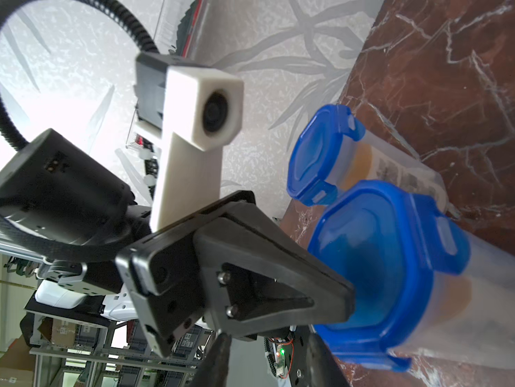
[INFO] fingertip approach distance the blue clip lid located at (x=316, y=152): 5.7 in
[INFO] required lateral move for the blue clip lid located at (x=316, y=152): right
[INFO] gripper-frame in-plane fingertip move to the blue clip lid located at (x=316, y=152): 1.7 in to the right, then 1.5 in up
